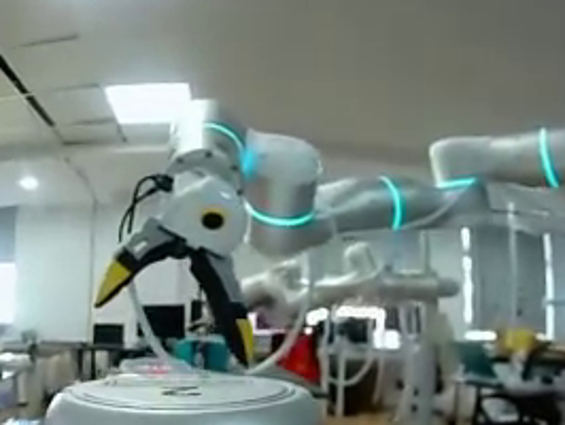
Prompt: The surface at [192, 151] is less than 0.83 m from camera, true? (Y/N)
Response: Y

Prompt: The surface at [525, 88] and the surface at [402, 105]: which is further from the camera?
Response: surface at [402, 105]

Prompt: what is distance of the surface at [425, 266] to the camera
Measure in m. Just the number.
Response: 2.23

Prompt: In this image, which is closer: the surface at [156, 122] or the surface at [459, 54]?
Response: surface at [459, 54]

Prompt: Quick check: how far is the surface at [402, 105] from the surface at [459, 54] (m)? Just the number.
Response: 0.78

